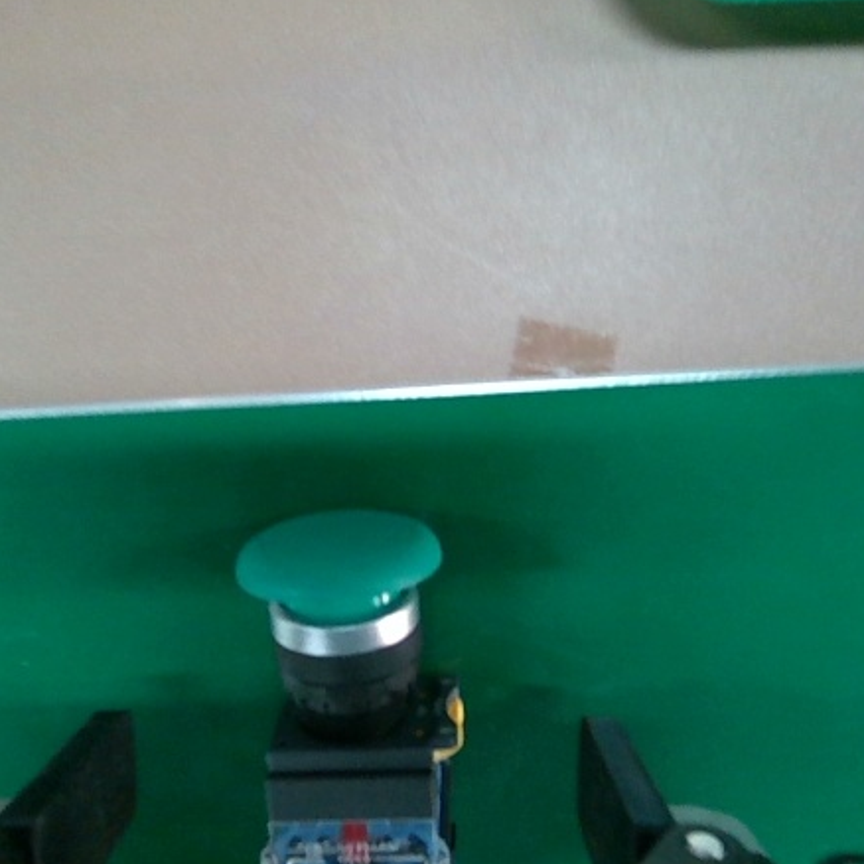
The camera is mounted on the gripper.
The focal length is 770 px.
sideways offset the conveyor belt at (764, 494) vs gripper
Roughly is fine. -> 3 inches to the right
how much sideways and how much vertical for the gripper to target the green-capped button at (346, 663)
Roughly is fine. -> 0 inches to the left, then 1 inch up
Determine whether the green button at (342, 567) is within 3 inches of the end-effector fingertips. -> yep
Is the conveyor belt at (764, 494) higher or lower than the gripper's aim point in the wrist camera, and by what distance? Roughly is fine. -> 2 inches up
